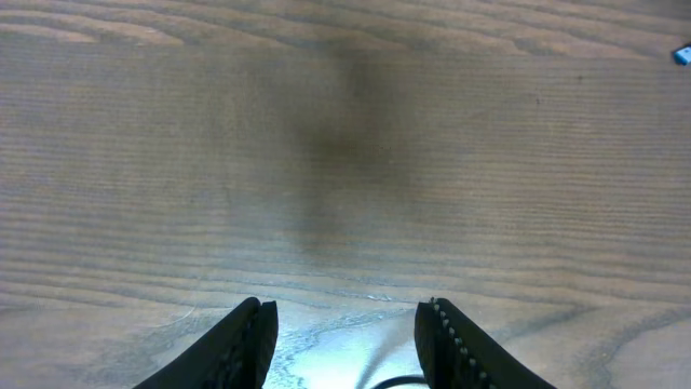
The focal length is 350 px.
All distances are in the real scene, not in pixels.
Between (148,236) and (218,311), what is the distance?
68 millimetres

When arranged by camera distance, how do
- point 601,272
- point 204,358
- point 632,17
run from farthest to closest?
point 632,17 > point 601,272 > point 204,358

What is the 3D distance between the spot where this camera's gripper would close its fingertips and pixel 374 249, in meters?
0.139

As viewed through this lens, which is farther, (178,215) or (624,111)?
(624,111)

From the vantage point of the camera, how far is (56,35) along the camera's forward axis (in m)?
0.244

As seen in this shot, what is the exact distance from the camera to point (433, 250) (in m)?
0.235

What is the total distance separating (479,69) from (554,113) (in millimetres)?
62

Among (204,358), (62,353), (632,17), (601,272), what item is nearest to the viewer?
(204,358)

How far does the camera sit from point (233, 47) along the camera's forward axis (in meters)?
0.248

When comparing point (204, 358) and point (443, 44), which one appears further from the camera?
point (443, 44)

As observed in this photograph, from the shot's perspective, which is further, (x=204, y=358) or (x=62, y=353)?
(x=62, y=353)

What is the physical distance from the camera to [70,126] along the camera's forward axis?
0.236m

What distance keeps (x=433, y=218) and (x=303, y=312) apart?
0.347 ft

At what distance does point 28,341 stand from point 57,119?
144 millimetres

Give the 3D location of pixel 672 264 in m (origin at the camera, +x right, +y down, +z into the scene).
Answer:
(0.224, 0.048, 0.240)

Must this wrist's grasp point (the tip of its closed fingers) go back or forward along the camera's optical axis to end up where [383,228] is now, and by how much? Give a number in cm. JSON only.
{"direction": "forward", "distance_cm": 14.0}

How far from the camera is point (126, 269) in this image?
22.5 centimetres

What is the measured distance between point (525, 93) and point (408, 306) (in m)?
0.173

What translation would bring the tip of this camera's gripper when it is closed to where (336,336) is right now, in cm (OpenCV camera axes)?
(-0.7, 5.7, 13.0)

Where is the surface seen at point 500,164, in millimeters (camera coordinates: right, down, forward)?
(106, -21, 245)

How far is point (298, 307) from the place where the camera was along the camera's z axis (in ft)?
0.744

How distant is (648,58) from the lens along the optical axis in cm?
26.0

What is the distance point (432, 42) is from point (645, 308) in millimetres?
235

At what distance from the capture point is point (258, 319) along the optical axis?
0.078m

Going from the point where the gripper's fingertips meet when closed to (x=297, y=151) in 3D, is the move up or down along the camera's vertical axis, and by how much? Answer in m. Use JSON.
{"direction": "up", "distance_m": 0.063}

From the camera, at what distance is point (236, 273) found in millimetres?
228

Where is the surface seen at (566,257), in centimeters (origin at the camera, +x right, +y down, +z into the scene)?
(14.9, 4.3, 23.8)
